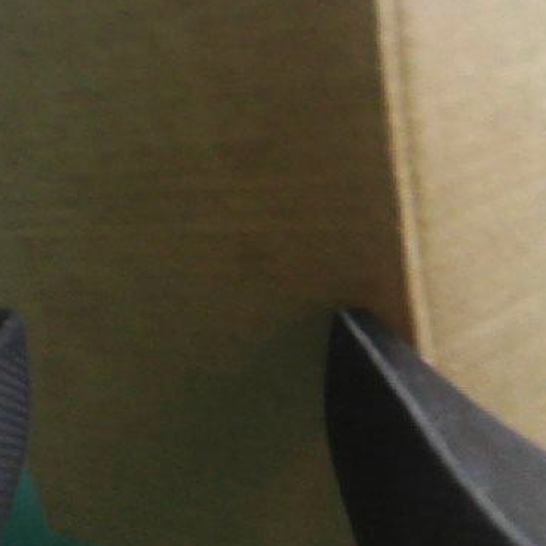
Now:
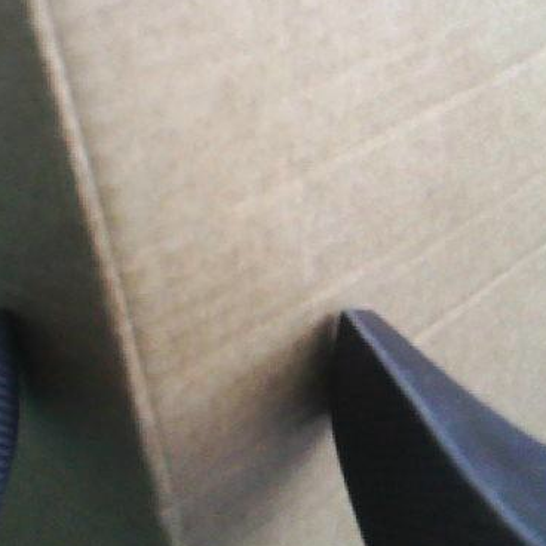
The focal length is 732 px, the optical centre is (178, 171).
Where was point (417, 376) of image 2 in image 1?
on the gripper
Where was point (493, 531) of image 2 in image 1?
on the gripper
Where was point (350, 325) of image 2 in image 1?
on the gripper
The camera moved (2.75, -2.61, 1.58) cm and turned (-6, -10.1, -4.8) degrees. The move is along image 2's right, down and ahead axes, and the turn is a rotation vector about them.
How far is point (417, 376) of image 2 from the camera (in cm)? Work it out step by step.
Match in image 1: it moves with the camera, so can't triangulate
Estimated depth ~ 9.4 cm
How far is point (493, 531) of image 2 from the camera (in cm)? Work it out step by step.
Match in image 1: it moves with the camera, so can't triangulate
Estimated depth ~ 6.6 cm
